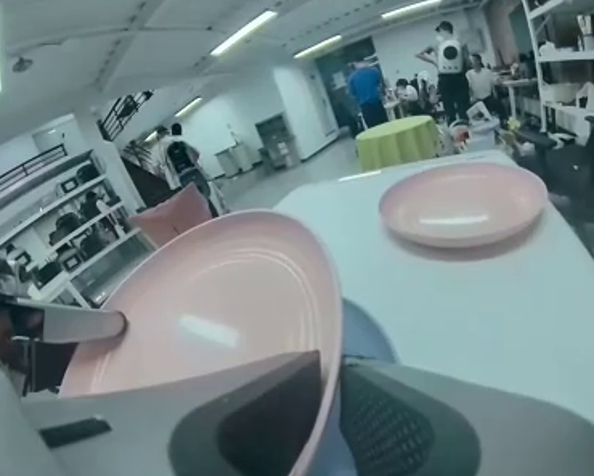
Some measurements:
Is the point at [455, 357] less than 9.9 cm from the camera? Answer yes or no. No
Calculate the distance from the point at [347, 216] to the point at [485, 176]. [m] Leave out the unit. 0.274
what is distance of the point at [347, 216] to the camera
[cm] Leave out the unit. 46.6
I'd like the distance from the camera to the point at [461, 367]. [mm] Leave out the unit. 154
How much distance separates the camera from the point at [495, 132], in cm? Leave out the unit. 159.7
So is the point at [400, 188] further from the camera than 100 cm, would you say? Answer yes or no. No
